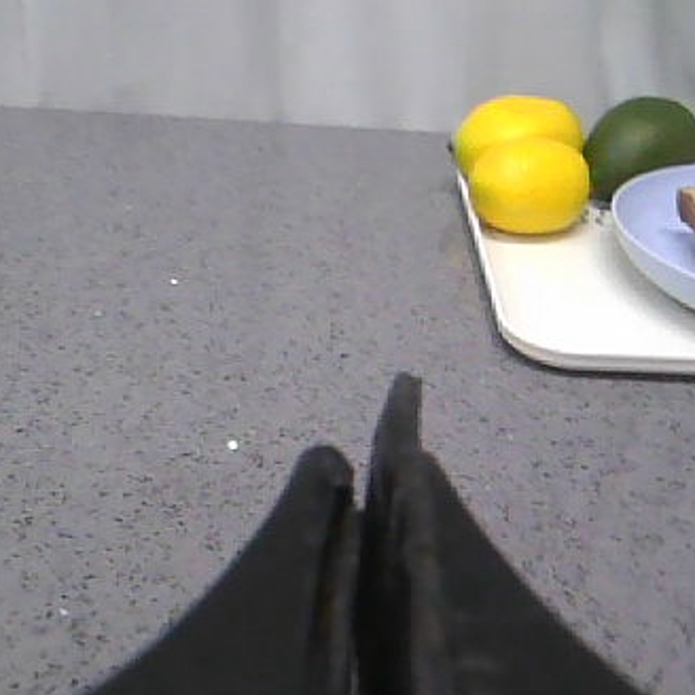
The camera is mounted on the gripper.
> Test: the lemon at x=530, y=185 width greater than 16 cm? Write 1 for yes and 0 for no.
0
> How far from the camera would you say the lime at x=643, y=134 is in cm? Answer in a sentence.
The lime at x=643, y=134 sits about 63.4 cm away.
